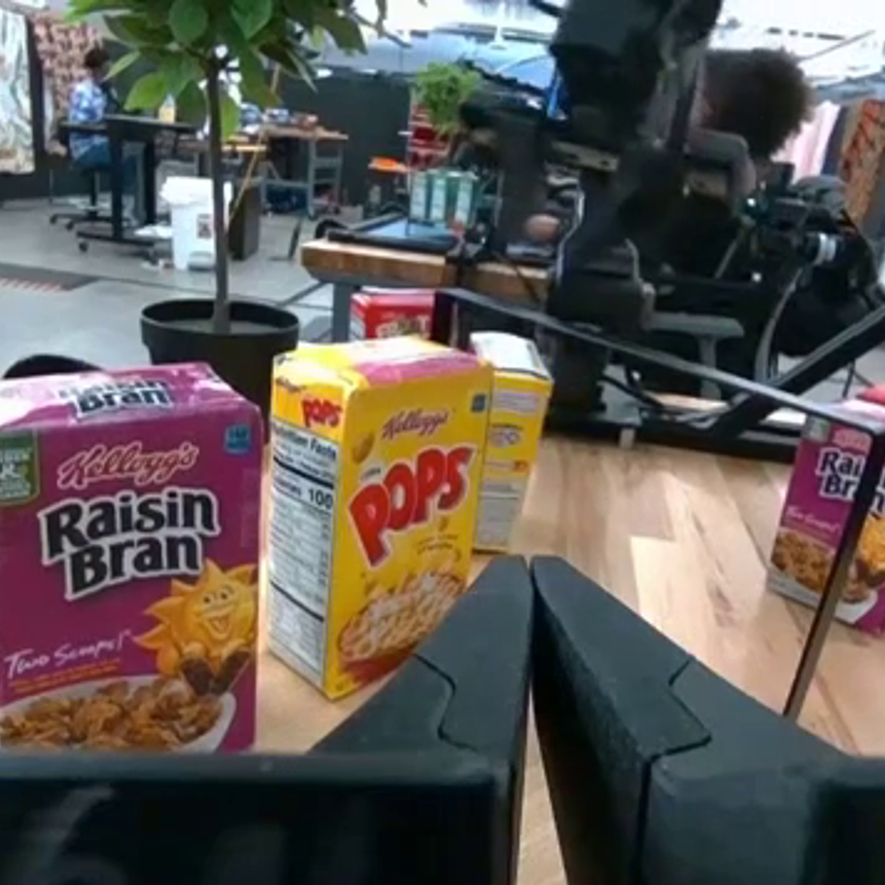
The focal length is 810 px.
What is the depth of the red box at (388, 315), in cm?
64.8
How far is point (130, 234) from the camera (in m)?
5.782
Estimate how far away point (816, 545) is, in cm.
50.2
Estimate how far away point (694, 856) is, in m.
0.052
